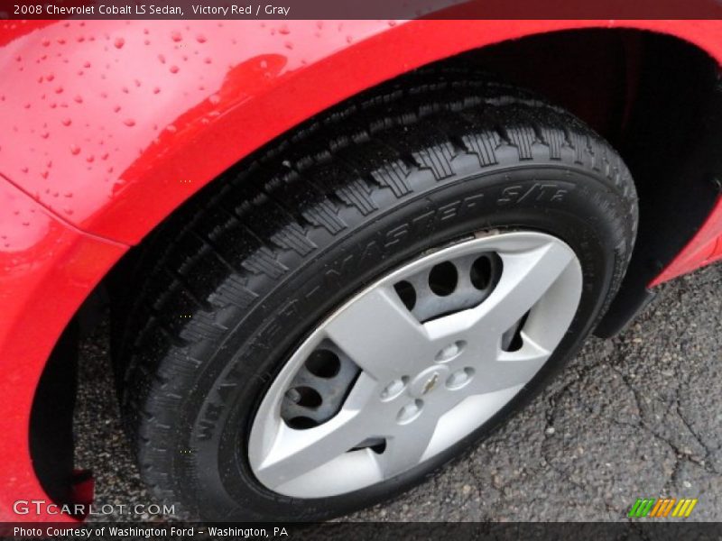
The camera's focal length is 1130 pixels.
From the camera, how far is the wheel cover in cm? 122.7
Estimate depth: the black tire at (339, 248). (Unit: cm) 105.7
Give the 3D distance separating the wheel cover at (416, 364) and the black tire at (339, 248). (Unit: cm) 22.4
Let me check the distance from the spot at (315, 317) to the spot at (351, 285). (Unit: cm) 4.8
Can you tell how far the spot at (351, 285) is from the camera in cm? 109.5
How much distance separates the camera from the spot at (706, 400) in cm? 158.1
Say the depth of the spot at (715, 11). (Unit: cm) 105.7
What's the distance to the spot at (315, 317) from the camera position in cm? 110.1
